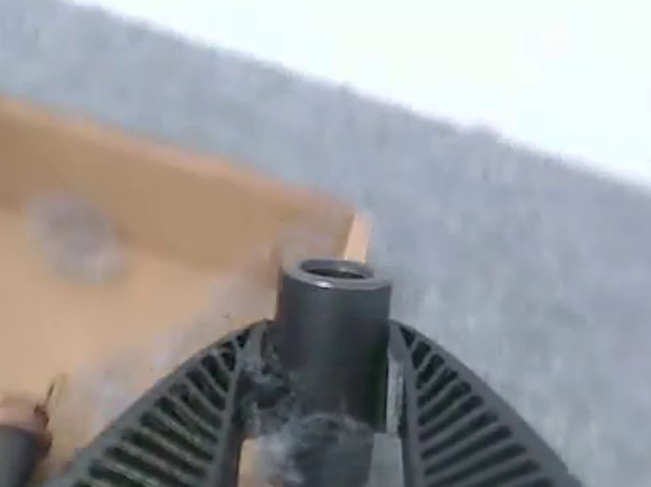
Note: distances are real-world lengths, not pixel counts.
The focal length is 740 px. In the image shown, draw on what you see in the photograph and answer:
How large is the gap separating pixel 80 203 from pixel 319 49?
0.144 m

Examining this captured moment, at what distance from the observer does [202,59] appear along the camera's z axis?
36.5cm

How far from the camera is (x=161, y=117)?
33.1cm

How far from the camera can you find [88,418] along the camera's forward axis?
8.80 inches

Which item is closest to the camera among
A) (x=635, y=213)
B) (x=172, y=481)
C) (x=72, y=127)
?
(x=172, y=481)

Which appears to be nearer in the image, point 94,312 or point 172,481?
point 172,481

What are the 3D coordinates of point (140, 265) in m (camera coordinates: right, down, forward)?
(-0.066, 0.008, 0.266)

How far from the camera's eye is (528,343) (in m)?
0.275

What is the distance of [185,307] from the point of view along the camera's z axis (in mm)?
257

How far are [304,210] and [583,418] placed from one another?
0.395 ft

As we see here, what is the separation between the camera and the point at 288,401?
0.385 ft

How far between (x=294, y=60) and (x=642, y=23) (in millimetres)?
160

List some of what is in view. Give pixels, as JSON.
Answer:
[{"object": "dark sleeve", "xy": [331, 318]}]

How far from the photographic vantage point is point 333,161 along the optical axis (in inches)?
12.99

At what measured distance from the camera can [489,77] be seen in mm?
336

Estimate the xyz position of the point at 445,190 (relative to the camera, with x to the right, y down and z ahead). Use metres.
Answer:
(0.054, -0.024, 0.327)

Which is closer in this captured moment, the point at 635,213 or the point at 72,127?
the point at 72,127

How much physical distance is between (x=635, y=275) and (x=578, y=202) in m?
0.044
